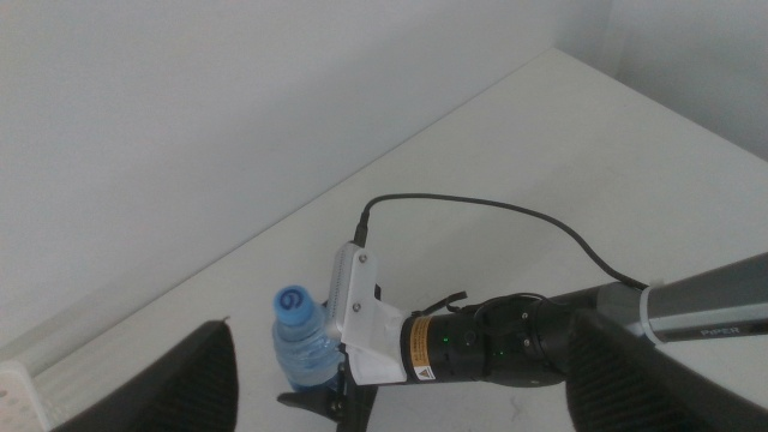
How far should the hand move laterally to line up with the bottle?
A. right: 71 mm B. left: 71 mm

B.

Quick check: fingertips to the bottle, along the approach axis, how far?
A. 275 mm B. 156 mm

A.

